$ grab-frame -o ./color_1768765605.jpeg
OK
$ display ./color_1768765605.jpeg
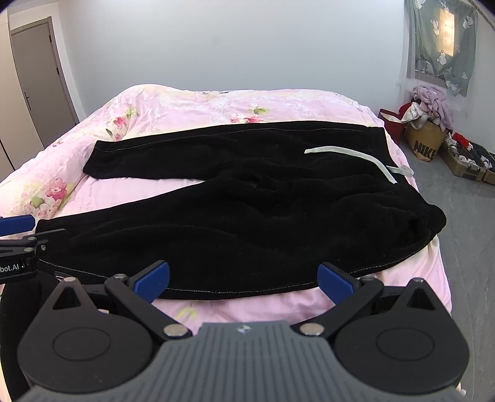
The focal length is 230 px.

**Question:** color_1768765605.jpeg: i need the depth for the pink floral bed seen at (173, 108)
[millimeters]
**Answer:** 922 millimeters.

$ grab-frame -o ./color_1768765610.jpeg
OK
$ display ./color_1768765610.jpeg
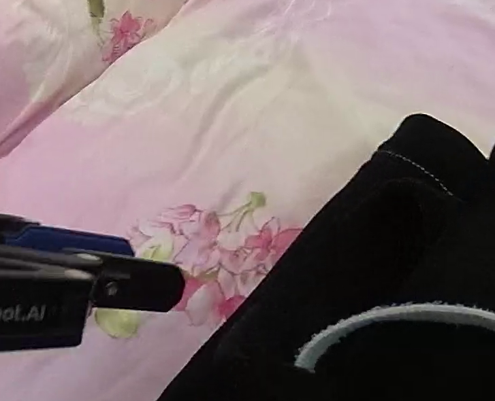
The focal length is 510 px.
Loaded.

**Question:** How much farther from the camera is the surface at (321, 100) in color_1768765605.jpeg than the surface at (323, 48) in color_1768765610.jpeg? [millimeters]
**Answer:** 406 millimeters.

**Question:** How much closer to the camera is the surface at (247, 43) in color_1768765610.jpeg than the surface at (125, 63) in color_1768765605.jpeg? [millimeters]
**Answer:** 1374 millimeters.

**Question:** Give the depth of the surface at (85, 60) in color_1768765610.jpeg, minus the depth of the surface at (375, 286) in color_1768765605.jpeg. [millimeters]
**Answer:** 353 millimeters.

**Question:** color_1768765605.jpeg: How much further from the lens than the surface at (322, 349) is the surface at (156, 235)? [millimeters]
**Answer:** 348 millimeters.

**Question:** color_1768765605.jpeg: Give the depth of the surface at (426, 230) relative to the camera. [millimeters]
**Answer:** 301 millimeters.

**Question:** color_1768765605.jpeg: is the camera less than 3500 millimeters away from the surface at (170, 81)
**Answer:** Yes.

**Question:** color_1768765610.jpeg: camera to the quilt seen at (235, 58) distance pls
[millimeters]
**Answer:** 410 millimeters.

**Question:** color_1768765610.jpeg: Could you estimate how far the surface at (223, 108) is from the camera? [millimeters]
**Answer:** 368 millimeters.

